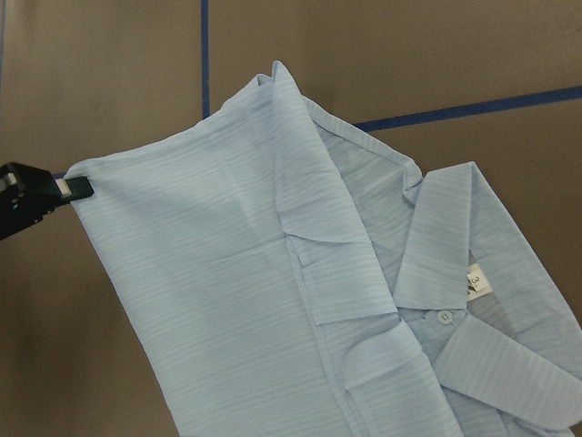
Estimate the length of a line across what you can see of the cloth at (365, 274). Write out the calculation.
Real span ~ 35.0 cm
Edges: (155, 373), (504, 210)
Apparent span = sqrt((504 - 155)**2 + (373 - 210)**2) = 385 px
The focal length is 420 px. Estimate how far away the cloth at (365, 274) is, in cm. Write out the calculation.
Depth = focal length * real span / apparent span = 420 * 35.0 / 385 = 38.2 cm
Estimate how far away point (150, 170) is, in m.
0.431
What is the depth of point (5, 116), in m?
0.629
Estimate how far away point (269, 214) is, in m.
0.399
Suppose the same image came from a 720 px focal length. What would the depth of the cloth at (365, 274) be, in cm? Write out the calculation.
Depth = focal length * real span / apparent span = 720 * 35.0 / 385 = 65.5 cm
